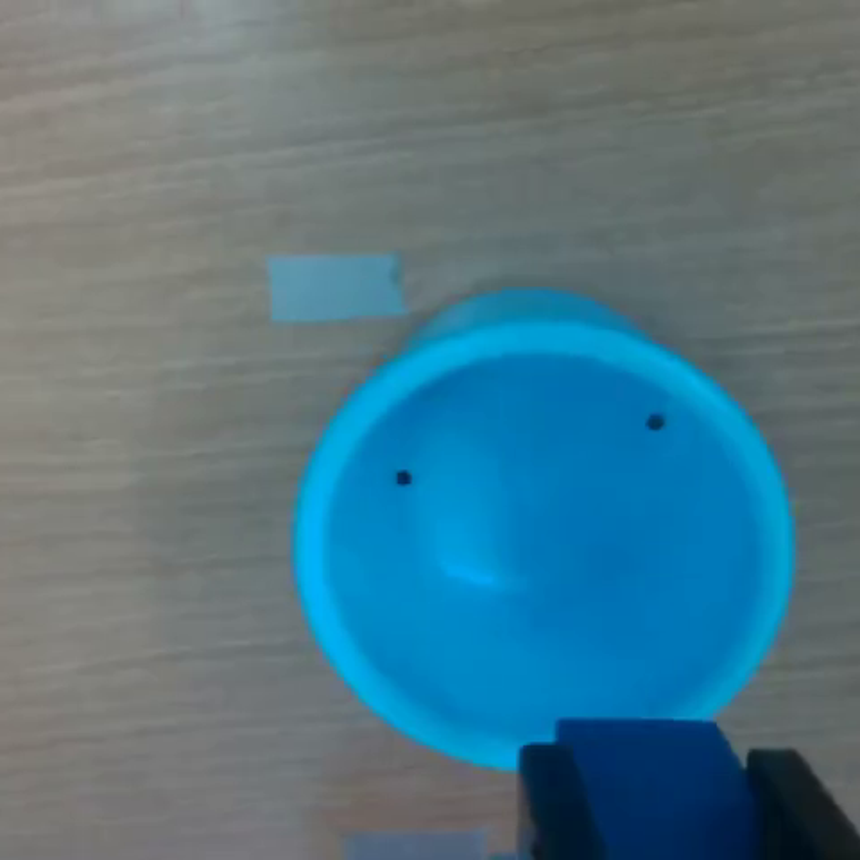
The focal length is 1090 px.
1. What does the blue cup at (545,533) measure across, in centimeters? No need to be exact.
10 cm
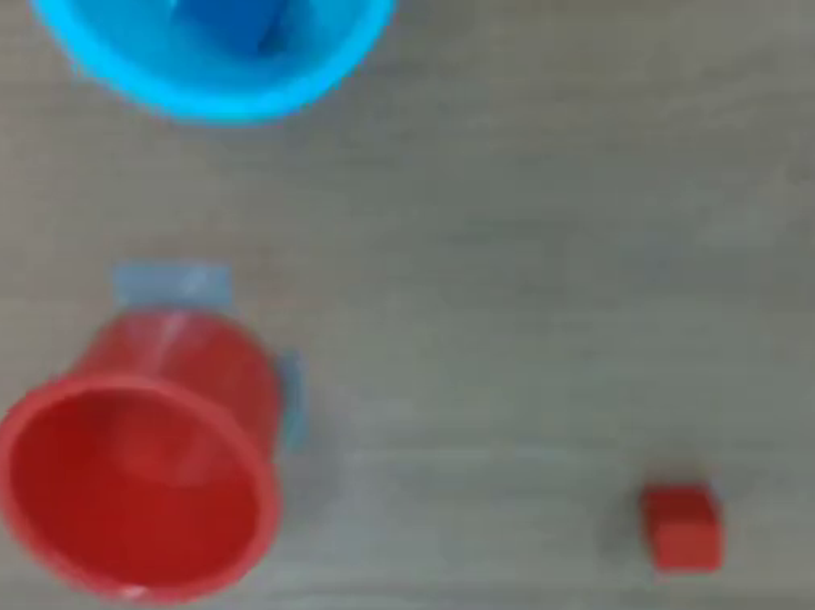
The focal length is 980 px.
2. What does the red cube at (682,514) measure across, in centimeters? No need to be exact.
3 cm
